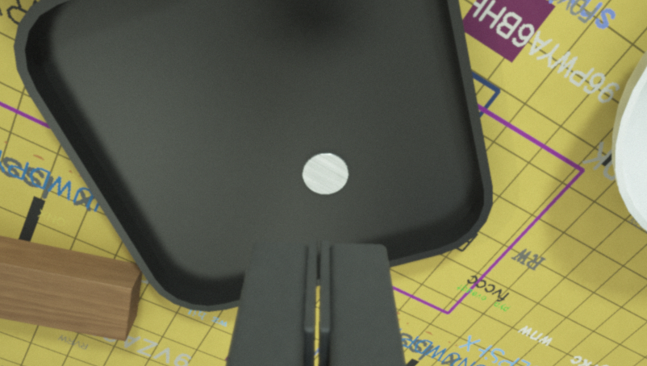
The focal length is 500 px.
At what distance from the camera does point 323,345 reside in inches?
3.34

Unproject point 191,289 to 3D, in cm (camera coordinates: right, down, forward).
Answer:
(-7.4, 6.0, 27.9)

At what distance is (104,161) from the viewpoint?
0.241 meters

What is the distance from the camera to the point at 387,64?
0.219 m

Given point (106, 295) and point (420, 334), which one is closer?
point (106, 295)

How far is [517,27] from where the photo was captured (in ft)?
0.705

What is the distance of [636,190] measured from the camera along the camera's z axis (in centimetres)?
22.8

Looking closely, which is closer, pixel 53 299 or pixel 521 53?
pixel 521 53

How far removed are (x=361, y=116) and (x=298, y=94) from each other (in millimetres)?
31

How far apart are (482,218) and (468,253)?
0.117 ft

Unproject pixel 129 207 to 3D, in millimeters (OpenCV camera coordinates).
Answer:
(-99, 13, 254)

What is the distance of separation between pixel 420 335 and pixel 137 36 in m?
0.229

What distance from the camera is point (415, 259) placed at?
10.11 inches

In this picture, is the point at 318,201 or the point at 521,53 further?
the point at 318,201

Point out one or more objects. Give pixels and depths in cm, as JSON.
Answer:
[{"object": "tray", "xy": [248, 114], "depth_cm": 23.0}, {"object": "coin", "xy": [325, 172], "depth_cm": 24.3}, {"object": "block", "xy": [58, 287], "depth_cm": 25.6}]

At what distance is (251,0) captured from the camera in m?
0.205

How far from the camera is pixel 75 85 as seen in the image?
0.729 feet

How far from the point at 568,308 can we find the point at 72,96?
0.957ft
